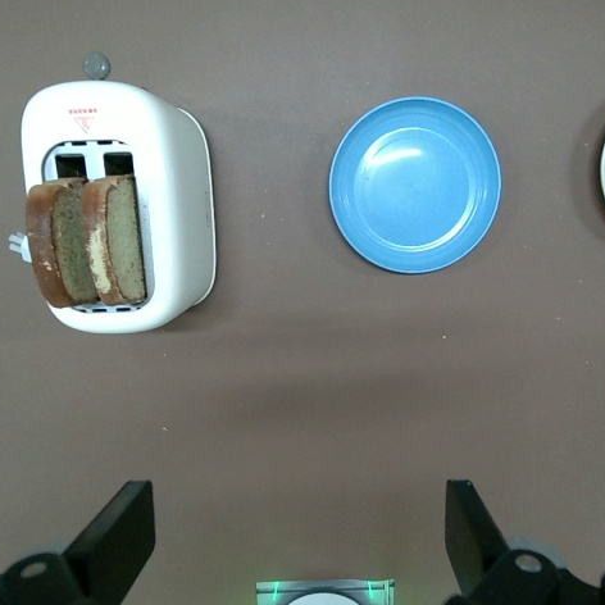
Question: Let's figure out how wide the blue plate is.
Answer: 7.8 in.

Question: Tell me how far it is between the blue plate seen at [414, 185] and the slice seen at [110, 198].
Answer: 13.4 in.

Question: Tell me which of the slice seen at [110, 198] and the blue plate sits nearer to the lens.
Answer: The slice.

